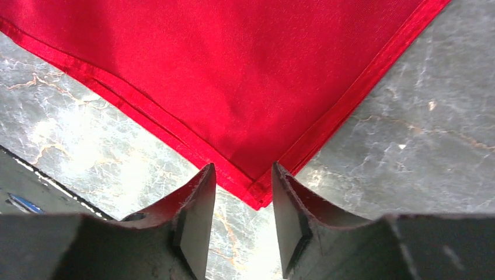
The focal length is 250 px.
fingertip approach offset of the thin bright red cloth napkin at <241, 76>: 1.6 inches
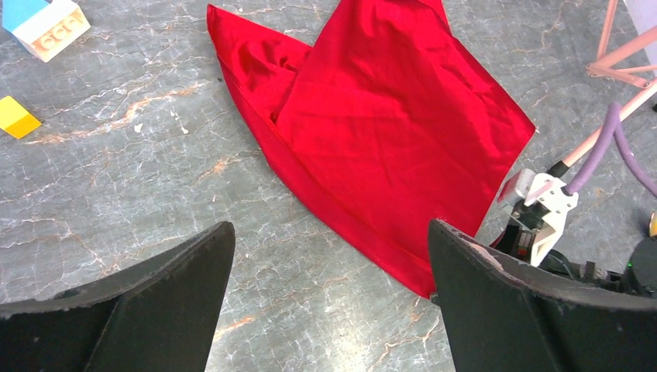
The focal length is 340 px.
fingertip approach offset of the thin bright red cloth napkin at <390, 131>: 10.5 inches
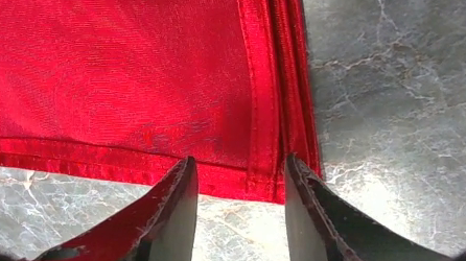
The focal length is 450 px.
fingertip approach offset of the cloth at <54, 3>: 2.2 inches
